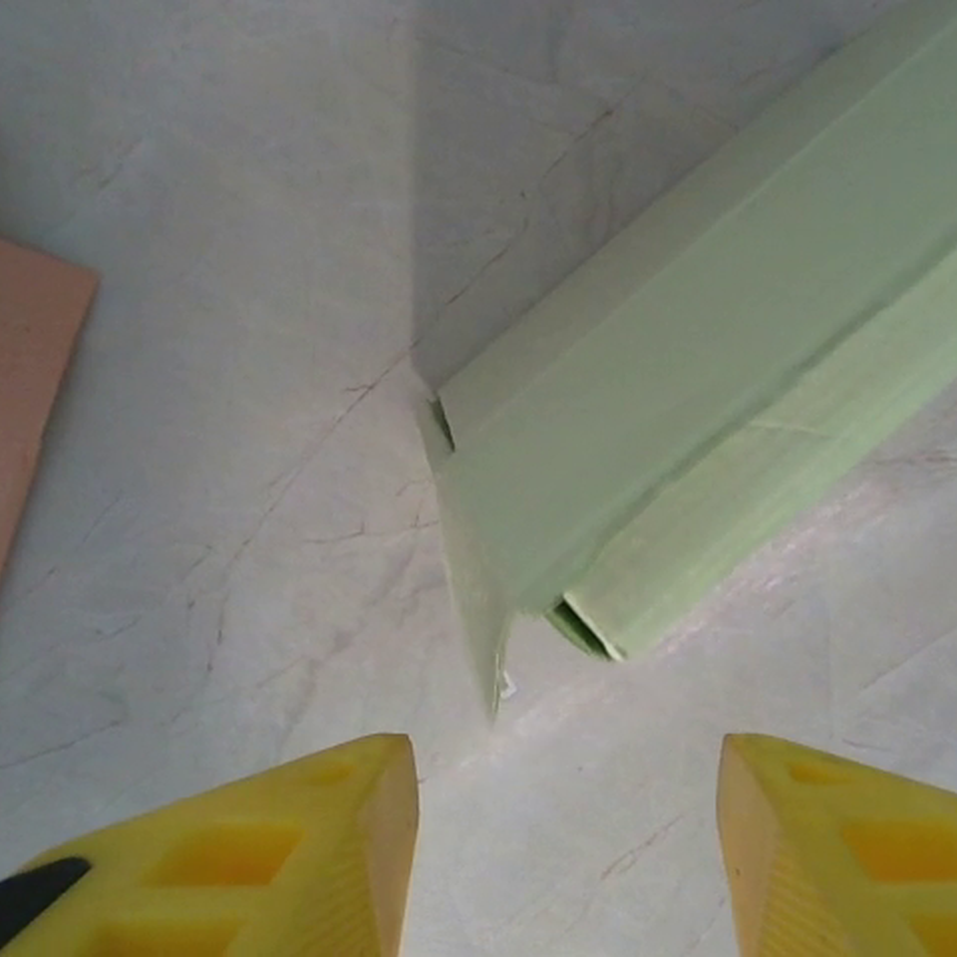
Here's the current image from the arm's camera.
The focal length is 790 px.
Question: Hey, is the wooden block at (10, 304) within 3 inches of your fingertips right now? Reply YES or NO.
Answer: NO

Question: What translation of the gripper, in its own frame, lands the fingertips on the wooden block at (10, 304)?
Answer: 5.3 inches to the left / 1.1 inches up / 4.7 inches forward

